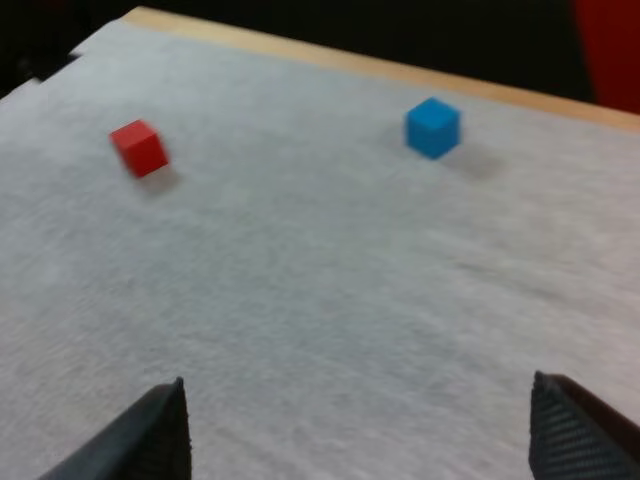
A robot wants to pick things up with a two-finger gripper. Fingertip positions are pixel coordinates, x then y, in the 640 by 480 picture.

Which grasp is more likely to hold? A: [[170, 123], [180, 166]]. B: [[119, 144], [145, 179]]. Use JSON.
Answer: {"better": "B", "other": "slips"}

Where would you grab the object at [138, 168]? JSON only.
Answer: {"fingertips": [[116, 169], [167, 143]]}

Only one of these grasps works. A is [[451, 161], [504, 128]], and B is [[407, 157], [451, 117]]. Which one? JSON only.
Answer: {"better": "B", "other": "misses"}

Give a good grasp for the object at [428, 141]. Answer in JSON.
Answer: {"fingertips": [[391, 134], [463, 154]]}

